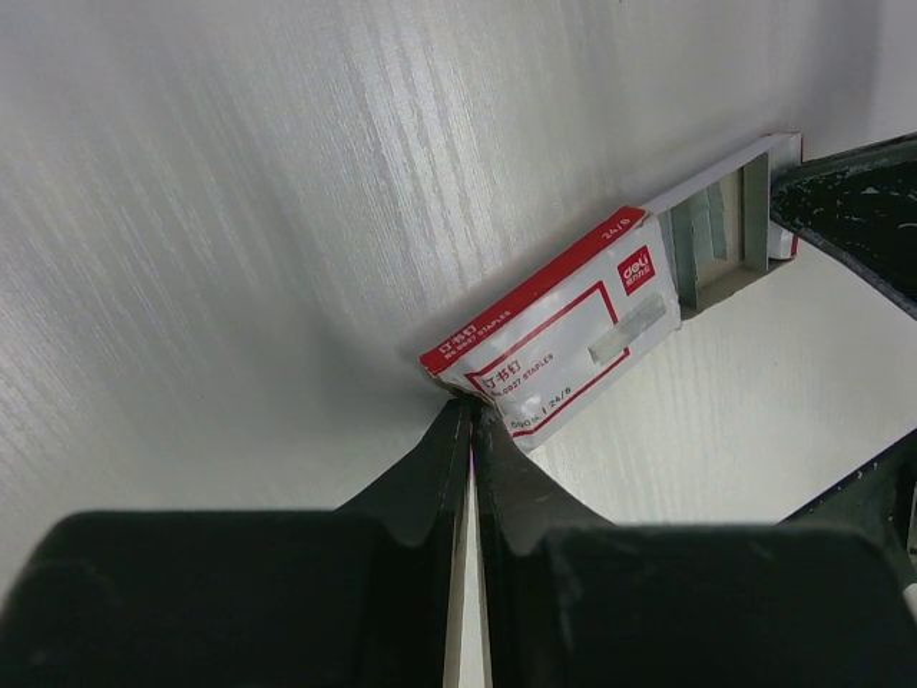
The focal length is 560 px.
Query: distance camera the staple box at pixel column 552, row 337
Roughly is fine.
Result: about 0.14 metres
